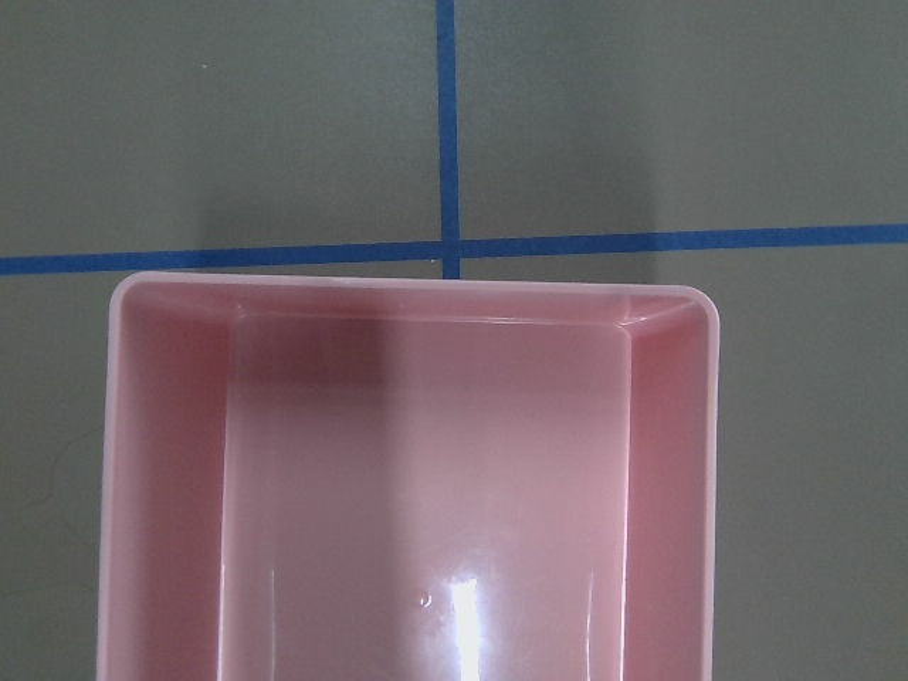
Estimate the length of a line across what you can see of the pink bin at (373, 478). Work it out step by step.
Physical span ~ 24.7 cm
Edges: (105, 476), (713, 488)
Apparent span = sqrt((713 - 105)**2 + (488 - 476)**2) = 608 px
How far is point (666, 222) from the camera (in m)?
0.361
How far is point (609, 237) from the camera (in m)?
0.362
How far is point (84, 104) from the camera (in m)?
0.376
